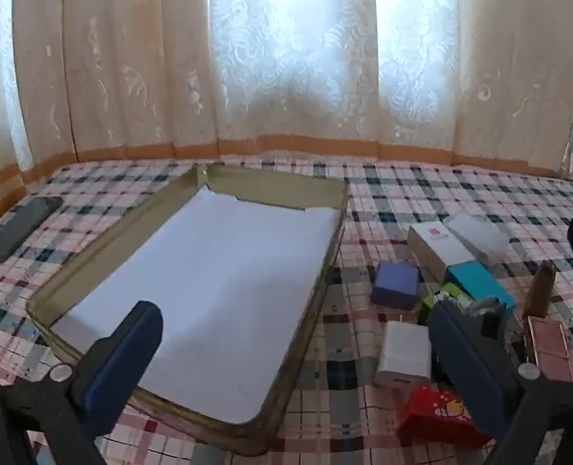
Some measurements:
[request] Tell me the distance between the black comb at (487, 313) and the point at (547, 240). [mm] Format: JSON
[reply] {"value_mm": 289}
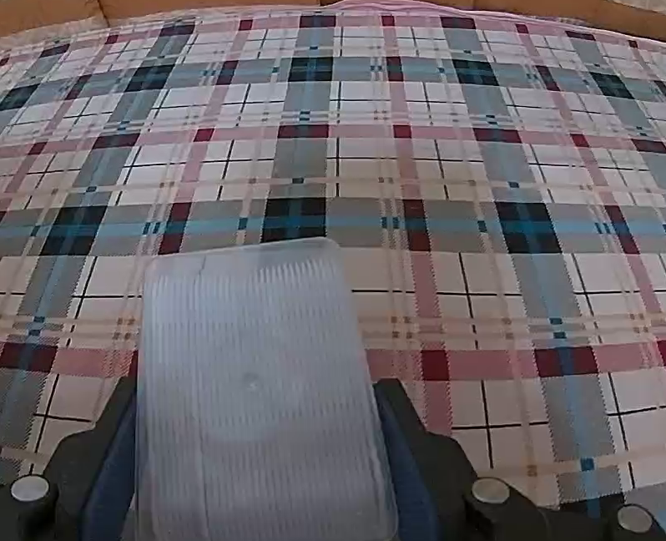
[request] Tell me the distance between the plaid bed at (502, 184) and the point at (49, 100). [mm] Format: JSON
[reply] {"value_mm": 227}
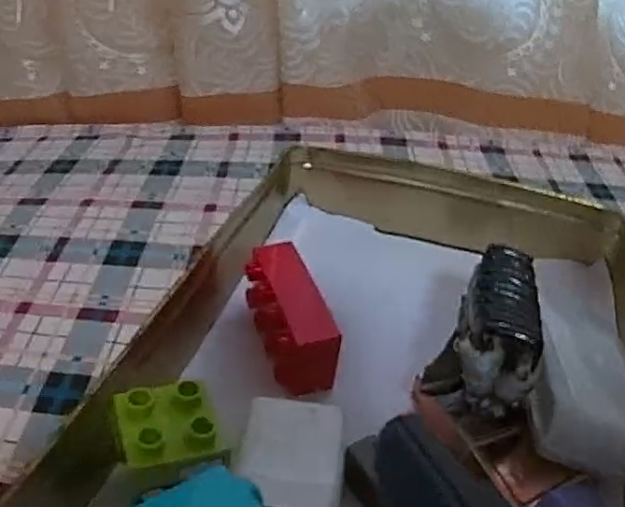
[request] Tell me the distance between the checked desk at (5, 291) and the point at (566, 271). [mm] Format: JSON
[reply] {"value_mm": 311}
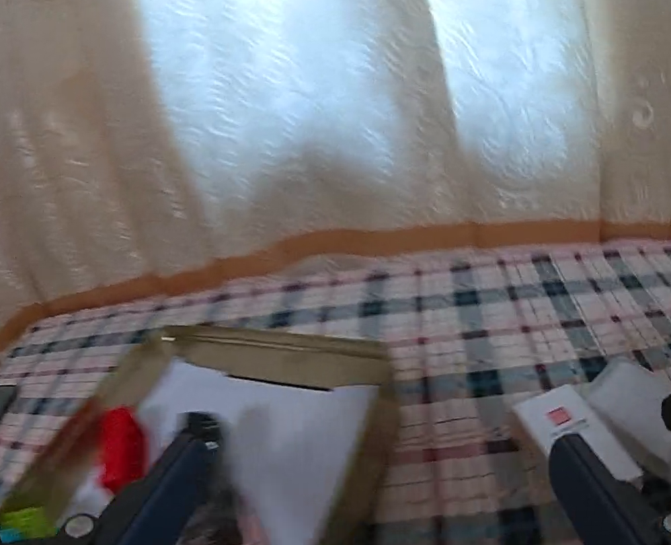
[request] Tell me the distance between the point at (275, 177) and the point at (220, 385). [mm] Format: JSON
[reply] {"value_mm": 224}
